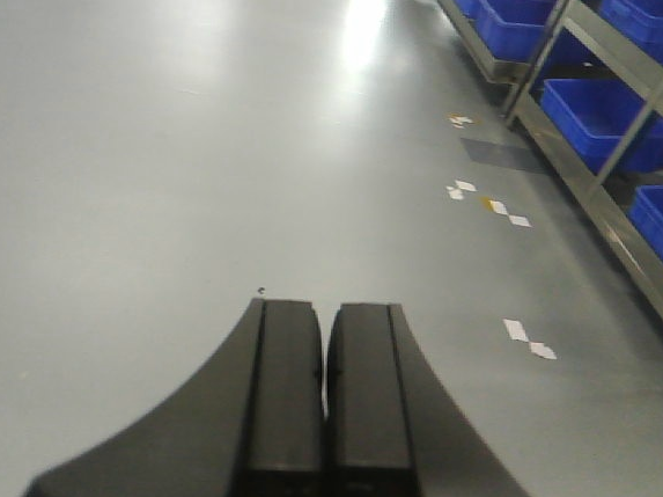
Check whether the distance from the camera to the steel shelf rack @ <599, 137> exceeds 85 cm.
yes
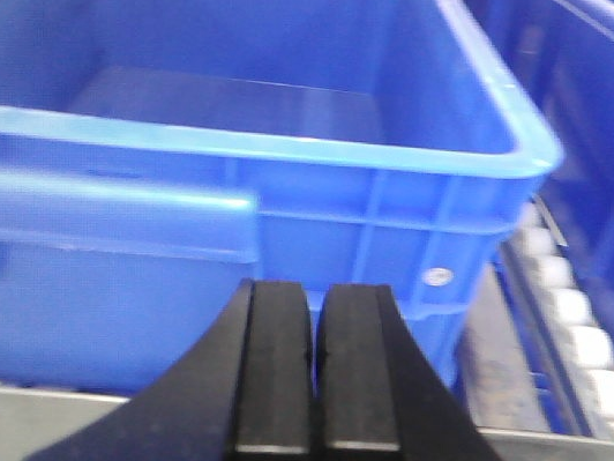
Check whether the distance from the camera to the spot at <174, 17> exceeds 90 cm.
no
